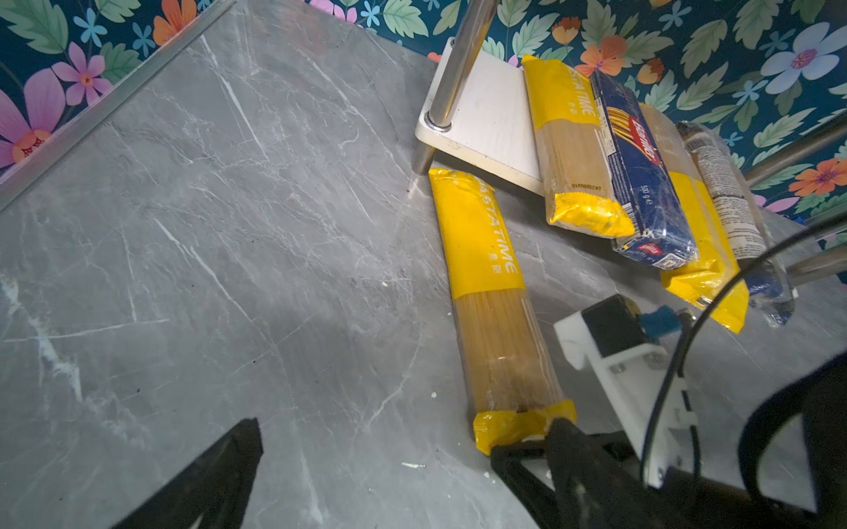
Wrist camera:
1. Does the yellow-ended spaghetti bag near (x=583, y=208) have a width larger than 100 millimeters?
No
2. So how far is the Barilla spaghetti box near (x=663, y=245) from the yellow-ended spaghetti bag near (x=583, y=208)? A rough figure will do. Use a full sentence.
The vector from the Barilla spaghetti box near (x=663, y=245) to the yellow-ended spaghetti bag near (x=583, y=208) has a length of 89 millimeters.
